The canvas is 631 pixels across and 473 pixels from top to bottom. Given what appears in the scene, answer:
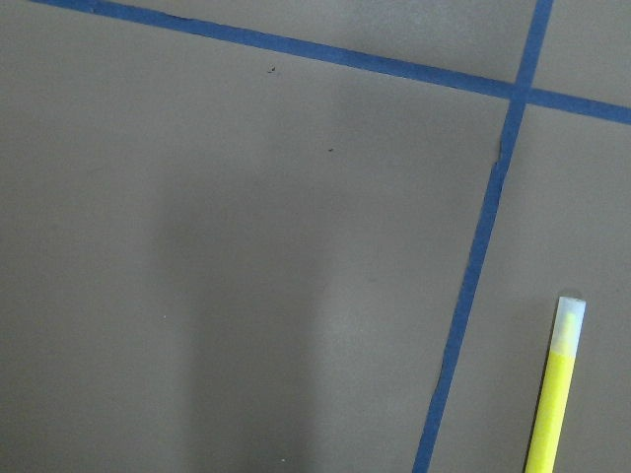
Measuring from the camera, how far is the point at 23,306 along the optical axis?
0.328m

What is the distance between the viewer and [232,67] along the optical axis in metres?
0.303

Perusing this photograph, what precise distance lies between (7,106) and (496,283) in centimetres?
35.7

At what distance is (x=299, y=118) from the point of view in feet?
0.992

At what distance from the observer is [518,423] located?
307 millimetres

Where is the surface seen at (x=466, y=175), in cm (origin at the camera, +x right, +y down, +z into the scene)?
(9.8, -3.9, 29.7)

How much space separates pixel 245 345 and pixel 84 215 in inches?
5.72

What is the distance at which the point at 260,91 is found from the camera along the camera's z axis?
30.3 centimetres

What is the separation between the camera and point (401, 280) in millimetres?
306

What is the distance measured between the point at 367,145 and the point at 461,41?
88 mm

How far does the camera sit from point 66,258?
12.69 inches

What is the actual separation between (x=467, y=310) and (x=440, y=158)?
103 mm

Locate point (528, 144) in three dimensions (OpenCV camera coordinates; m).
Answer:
(0.136, -0.058, 0.292)

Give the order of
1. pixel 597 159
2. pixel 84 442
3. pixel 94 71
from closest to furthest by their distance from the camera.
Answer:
pixel 597 159
pixel 94 71
pixel 84 442

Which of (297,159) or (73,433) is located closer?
(297,159)

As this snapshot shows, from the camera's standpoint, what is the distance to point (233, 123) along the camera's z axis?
0.306 metres

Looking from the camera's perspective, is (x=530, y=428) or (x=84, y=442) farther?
(x=84, y=442)

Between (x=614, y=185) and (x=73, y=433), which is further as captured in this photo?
(x=73, y=433)

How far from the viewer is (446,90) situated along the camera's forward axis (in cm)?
29.3

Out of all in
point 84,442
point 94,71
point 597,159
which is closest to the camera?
point 597,159

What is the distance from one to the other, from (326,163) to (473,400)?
0.618ft

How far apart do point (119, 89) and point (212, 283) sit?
0.481ft

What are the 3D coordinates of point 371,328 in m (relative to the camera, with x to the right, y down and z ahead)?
(0.037, 0.064, 0.310)
